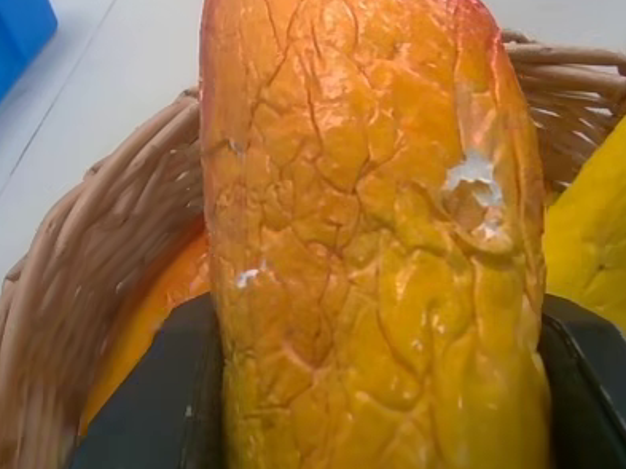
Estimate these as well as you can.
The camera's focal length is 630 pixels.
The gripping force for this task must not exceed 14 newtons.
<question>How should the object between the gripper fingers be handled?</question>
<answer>Gently, avoiding its damaged surface.</answer>
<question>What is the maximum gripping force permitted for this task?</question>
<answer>The maximum permitted gripping force is 14 newtons.</answer>
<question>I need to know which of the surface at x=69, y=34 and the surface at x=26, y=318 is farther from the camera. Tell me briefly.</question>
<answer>The surface at x=69, y=34 lies farther out.</answer>
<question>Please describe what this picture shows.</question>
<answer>A wrinkled, fruit-like object with chipped patches on its surface is seen up close between dark gripper fingers, above a woven basket containing other smooth-looking items.</answer>
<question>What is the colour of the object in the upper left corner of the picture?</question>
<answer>Bright blue.</answer>
